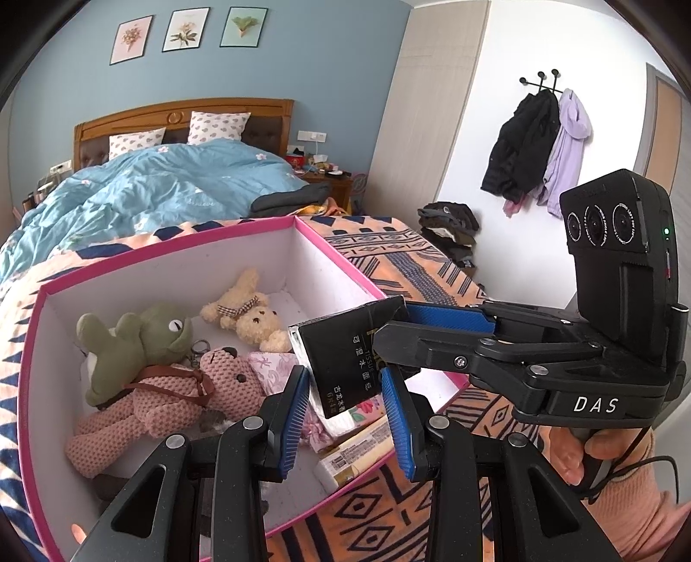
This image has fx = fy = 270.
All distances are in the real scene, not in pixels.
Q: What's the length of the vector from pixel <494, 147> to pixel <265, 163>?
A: 124.8 centimeters
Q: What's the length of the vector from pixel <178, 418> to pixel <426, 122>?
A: 215.9 centimeters
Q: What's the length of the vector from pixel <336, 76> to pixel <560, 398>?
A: 239.0 centimeters
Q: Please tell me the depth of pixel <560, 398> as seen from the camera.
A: 6.2 centimeters
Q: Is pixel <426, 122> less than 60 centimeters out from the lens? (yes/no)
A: no
